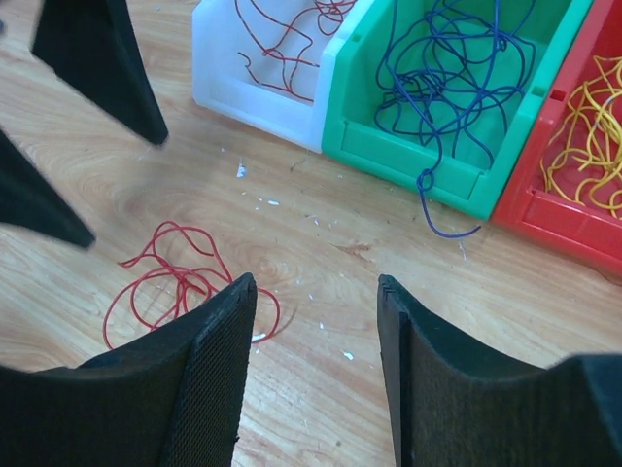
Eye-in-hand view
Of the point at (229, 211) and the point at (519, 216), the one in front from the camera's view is the point at (519, 216).
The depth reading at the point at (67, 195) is thirty-seven centimetres.
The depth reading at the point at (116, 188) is thirty-six centimetres.
